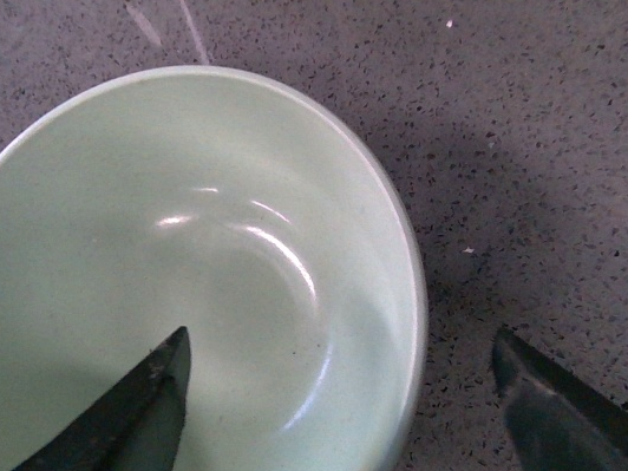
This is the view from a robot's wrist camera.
Along the viewing direction, how far away is the bowl at (164, 299)?

around 174 millimetres

What's the depth of point (588, 177) in this frame?

around 169 millimetres

Tell me the distance between the camera and point (332, 262).

around 160 millimetres

Looking at this photo, what's the depth of point (549, 246)?

around 165 millimetres

Checking: how far is point (509, 130) from my camera right now?

around 177 millimetres

Any idea how far the bowl at (164, 299) is from point (588, 177)?

around 160 millimetres

